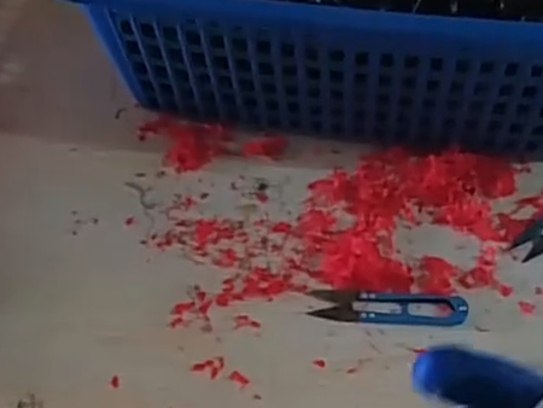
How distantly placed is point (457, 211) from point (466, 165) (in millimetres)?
49

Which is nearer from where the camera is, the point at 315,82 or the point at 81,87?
the point at 315,82

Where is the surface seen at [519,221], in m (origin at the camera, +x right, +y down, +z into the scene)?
(0.201, 0.014, 0.577)

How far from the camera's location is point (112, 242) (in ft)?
1.918

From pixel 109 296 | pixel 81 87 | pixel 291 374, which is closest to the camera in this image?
pixel 291 374

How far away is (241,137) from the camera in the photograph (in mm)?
641

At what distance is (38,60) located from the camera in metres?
0.707

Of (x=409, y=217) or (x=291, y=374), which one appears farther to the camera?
(x=409, y=217)

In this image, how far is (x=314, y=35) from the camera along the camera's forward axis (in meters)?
0.525

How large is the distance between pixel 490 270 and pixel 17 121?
431mm

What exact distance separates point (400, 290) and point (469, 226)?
0.271 feet

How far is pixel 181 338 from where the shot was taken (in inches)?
20.78

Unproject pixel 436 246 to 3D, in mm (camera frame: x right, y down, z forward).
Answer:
(130, 34, 566)

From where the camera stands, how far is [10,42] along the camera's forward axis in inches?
28.45

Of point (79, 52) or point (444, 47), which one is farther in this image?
point (79, 52)

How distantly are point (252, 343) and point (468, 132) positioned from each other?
0.803 feet

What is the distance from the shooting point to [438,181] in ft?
1.940

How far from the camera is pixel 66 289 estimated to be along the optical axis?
56.1 cm

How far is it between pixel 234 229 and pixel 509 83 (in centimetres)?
23.9

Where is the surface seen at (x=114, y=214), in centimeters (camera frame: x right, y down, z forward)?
(-12.7, 0.9, 60.0)

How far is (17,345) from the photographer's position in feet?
1.739

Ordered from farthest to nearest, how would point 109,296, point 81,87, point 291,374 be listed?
1. point 81,87
2. point 109,296
3. point 291,374

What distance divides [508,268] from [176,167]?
0.285 metres
